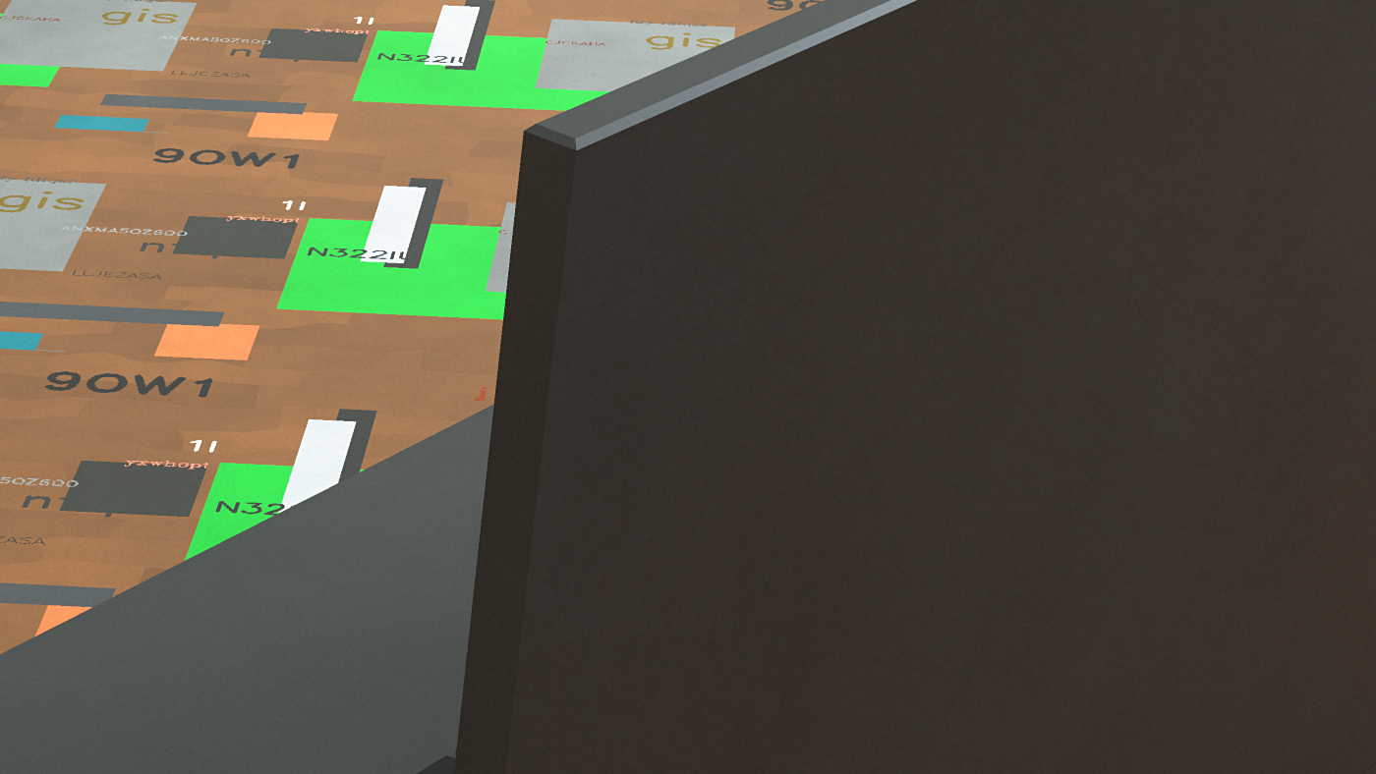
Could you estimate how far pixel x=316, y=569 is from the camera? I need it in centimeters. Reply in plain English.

Maybe 92.9 centimetres.

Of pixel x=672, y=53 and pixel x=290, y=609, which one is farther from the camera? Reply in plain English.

I think pixel x=672, y=53.

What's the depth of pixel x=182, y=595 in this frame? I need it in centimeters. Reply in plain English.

I'd say 91.4 centimetres.

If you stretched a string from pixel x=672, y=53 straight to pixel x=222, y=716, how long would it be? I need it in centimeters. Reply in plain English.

About 47.8 centimetres.

